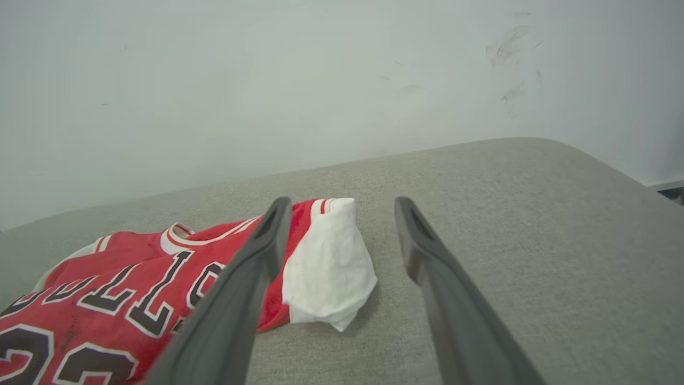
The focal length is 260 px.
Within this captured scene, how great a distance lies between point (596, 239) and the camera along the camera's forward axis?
215mm

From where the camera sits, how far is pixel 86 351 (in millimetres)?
149

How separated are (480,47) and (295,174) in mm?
424

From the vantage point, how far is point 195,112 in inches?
21.44

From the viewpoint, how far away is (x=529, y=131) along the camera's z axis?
1.864ft

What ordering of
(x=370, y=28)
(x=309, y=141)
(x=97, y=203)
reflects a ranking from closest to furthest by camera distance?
(x=370, y=28) < (x=309, y=141) < (x=97, y=203)

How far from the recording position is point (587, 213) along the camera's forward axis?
243 mm

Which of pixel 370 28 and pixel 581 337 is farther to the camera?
pixel 370 28

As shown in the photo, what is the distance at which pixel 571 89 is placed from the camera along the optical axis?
524mm

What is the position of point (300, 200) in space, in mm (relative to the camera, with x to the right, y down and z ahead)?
(-52, 14, 337)

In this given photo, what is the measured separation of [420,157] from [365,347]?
0.969 feet

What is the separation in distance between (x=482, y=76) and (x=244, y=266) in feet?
1.941

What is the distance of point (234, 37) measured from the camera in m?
0.476

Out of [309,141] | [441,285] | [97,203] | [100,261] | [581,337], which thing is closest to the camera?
[441,285]

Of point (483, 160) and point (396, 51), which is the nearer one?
point (483, 160)

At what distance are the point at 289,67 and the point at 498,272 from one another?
48.2cm

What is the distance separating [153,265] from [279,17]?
17.91 inches

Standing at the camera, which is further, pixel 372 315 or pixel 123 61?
pixel 123 61

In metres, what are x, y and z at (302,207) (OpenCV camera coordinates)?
(-0.033, 0.015, 0.219)

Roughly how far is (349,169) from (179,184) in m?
0.467

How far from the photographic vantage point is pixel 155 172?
2.023 ft

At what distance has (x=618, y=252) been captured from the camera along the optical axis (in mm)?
201

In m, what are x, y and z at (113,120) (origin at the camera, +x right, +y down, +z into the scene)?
(-0.497, -0.152, 0.551)
